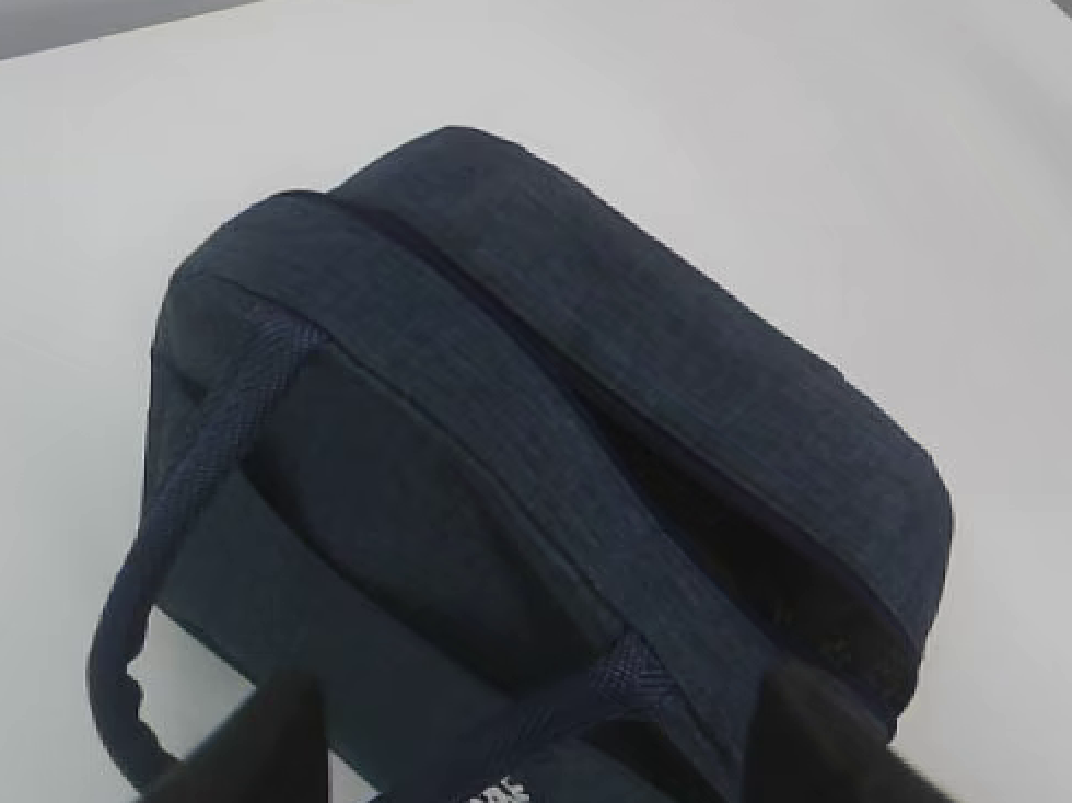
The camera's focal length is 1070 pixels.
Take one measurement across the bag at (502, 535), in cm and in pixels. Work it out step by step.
Actual span ≈ 22.8 cm
Edges: (152, 396), (906, 697)
Span in pixels = sqrt((906 - 152)^2 + (697 - 396)^2) = 812 px
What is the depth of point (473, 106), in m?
0.56
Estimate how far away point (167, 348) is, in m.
0.30
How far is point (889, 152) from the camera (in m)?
0.62
